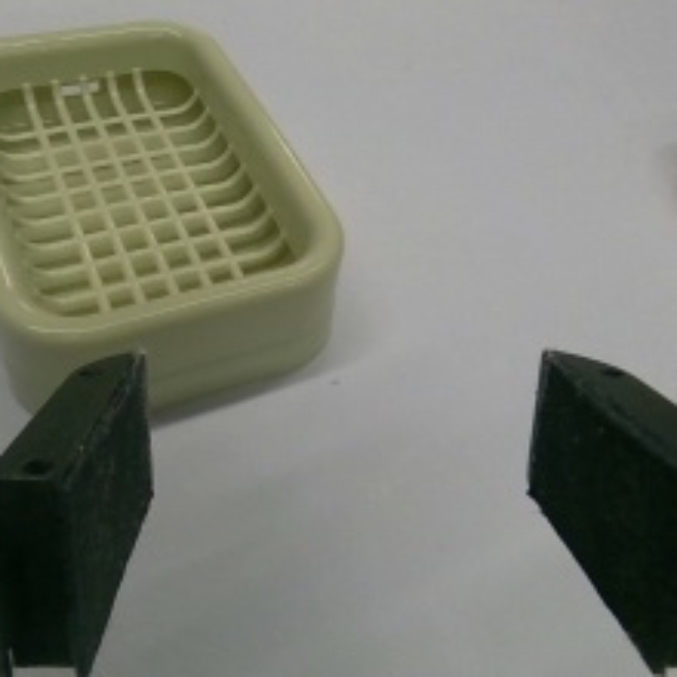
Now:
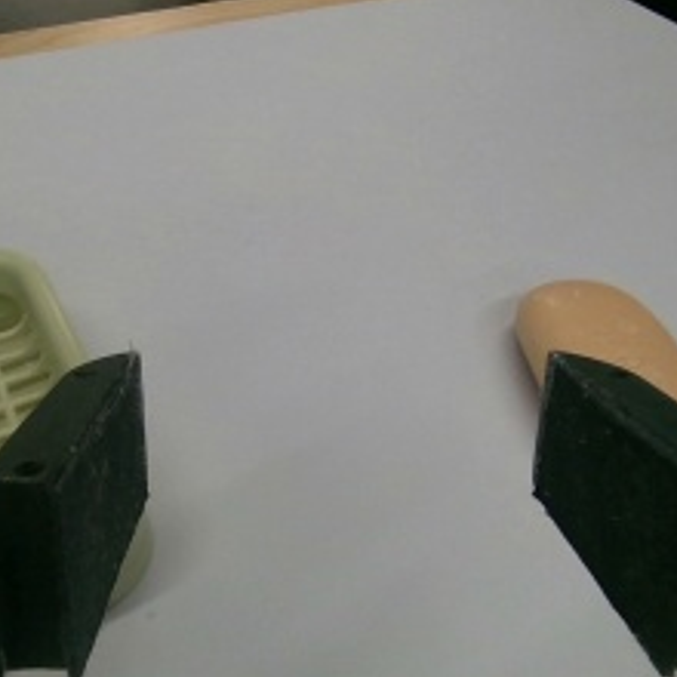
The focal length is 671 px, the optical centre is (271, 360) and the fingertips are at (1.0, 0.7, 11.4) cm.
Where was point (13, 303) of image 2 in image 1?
[185, 84]
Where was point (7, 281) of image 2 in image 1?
[180, 59]
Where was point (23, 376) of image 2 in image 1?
[205, 168]
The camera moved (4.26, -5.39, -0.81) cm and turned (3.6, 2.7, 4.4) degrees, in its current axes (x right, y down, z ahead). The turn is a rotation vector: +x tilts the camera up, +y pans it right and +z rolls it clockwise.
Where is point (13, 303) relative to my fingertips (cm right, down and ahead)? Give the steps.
In image 1: (185, 84)
Lens distortion: small
With the camera's turn undone = (185, 84) rotated by (-3.6, -2.7, -4.4) degrees = (136, 139)
Shift in y = 139 - 303 = -164 px
Pixels from centre = 139 - 360 = -221 px
Depth = (focal length * move down - pixels from centre * move ahead) / shift = (671 * (-5.39) - (-221) * (-0.81)) / (-164) = (-3616.69 - 179.01) / (-164) = -3795.7 / (-164) = 23.1 cm
Right of the camera = (x - centre x) * depth / focal length = (13 - 271) * 23.1 / 671 = -8.9 cm
Down from the camera = (y - centre y) * depth / focal length = (303 - 360) * 23.1 / 671 = -2.0 cm
From the fingertips = (right, down, depth) - fingertips = (-8.9, -2.0, 23.1) - (1.0, 0.7, 11.4) = (-9.9, -2.7, 11.7) cm
Between the fingers? no
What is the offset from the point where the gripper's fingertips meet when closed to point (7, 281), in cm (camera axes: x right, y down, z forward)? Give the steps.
In image 1: (180, 59)
Lens distortion: small
With the camera's turn undone = (180, 59) rotated by (-3.6, -2.7, -4.4) degrees = (129, 115)
Shift in y = 115 - 281 = -166 px
Pixels from centre = 115 - 360 = -245 px
Depth = (focal length * move down - pixels from centre * move ahead) / shift = (671 * (-5.39) - (-245) * (-0.81)) / (-166) = (-3616.69 - 198.45) / (-166) = -3815.14 / (-166) = 23.0 cm
Right of the camera = (x - centre x) * depth / focal length = (7 - 271) * 23.0 / 671 = -9.0 cm
Down from the camera = (y - centre y) * depth / focal length = (281 - 360) * 23.0 / 671 = -2.7 cm
From the fingertips = (right, down, depth) - fingertips = (-9.0, -2.7, 23.0) - (1.0, 0.7, 11.4) = (-10.0, -3.4, 11.6) cm
Between the fingers? no
